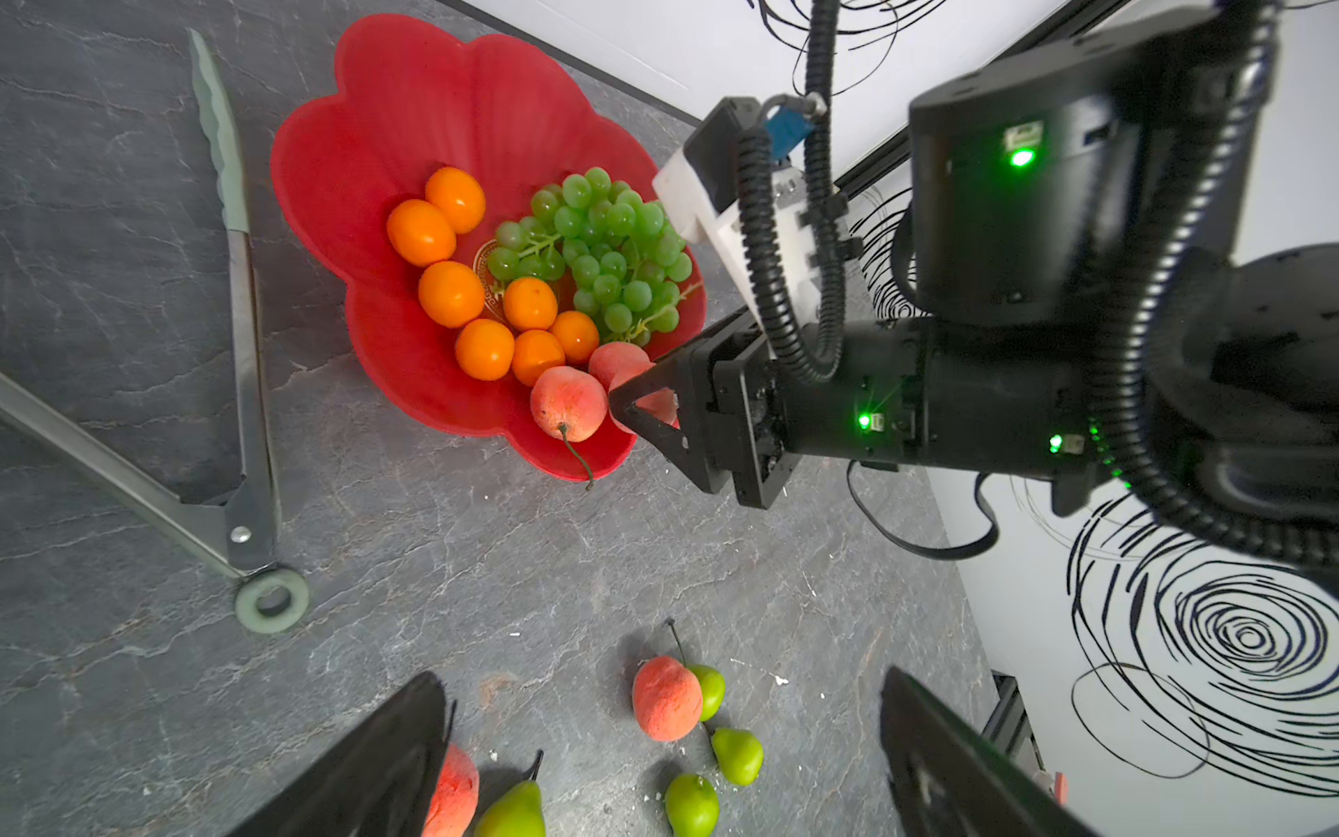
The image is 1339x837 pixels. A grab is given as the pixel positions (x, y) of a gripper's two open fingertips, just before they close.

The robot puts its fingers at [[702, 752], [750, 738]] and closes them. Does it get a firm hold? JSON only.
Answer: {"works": true}

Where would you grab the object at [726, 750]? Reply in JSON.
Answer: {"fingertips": [[720, 799], [732, 709]]}

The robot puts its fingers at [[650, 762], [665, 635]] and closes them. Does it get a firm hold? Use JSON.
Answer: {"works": true}

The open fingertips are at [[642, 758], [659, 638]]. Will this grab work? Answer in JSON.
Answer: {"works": true}

